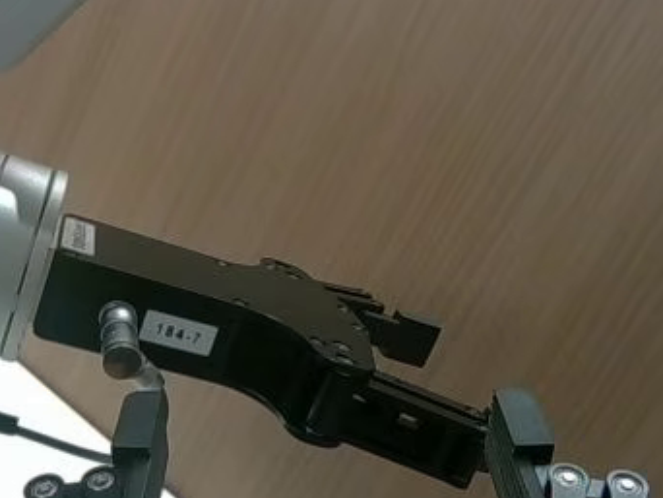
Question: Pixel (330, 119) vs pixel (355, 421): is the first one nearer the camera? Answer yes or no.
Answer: No.

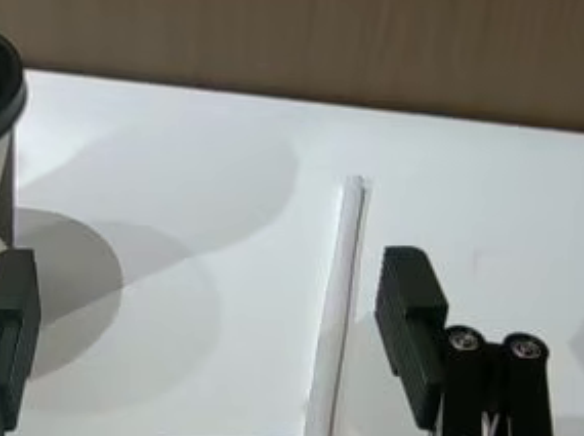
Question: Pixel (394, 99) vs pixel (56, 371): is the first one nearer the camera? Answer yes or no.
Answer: No.

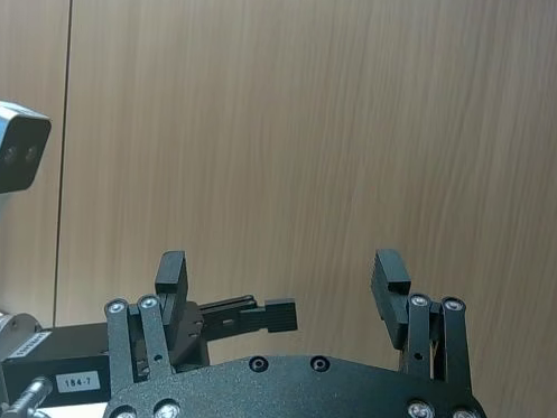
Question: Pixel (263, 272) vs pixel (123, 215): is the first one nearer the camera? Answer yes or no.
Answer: Yes.

